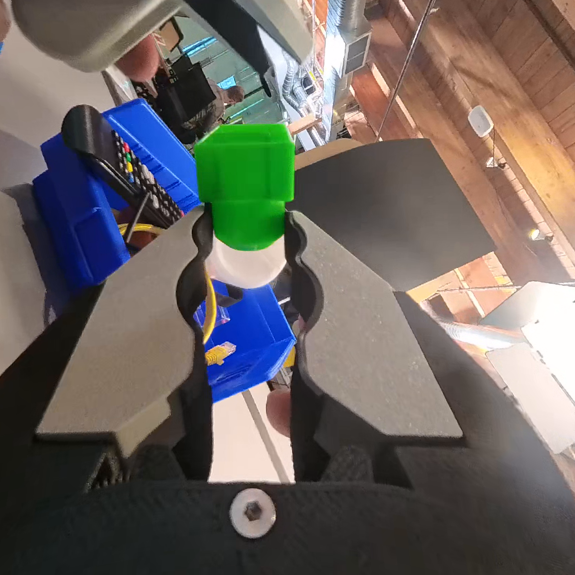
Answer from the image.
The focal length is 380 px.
[request] How much distance separates the camera from the spot at [49, 368]?
(a) 7 cm
(b) 4 cm
[reply] (a)
[request] What's the range from the camera to the spot at [76, 141]?
(a) 21 cm
(b) 11 cm
[reply] (a)
[request] Which is closer: the spot at [338, 358], the spot at [499, 196]?
(a) the spot at [499, 196]
(b) the spot at [338, 358]
[reply] (b)
[request] depth from camera for the spot at [552, 74]
(a) 302 cm
(b) 82 cm
(c) 158 cm
[reply] (a)
